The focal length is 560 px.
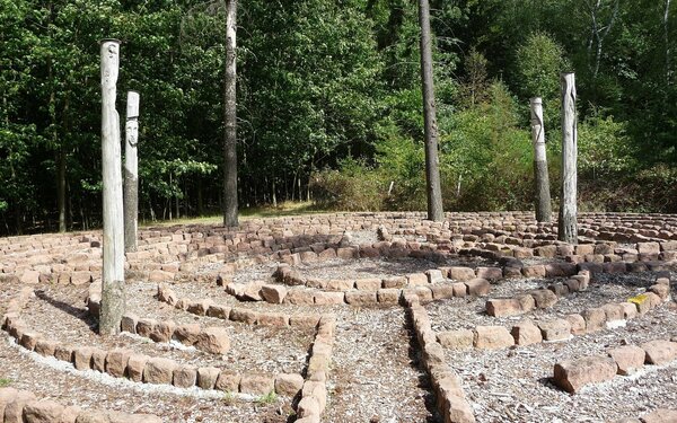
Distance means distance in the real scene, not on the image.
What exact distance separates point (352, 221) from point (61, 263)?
6666mm

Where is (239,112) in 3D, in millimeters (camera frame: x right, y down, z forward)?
(-3981, -4004, 22516)

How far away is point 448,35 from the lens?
31500 mm

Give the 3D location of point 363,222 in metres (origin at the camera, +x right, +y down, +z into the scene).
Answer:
(0.61, 0.27, 13.37)

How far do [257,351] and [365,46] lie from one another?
19.6 metres

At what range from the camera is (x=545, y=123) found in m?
23.0

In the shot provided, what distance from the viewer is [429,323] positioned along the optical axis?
4926 millimetres

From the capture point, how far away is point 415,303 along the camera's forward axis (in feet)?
18.4

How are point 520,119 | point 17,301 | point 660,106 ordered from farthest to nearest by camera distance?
point 520,119 → point 660,106 → point 17,301

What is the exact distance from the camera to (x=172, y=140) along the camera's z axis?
18.7 meters

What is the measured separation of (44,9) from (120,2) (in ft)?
7.20

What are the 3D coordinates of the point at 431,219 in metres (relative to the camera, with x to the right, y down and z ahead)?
(2.30, 0.19, 13.78)

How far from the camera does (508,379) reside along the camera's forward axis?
3.80 metres

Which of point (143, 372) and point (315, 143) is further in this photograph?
point (315, 143)

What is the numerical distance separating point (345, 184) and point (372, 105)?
3910 millimetres

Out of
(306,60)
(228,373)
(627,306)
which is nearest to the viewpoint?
(228,373)

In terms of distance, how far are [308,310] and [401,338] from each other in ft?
4.45

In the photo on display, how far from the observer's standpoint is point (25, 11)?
16.1m

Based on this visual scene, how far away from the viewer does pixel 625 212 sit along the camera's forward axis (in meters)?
15.4

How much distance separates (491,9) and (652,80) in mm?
15424

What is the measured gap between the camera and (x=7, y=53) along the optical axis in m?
16.2

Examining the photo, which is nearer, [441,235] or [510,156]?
[441,235]

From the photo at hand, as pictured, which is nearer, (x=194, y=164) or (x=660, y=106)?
(x=660, y=106)
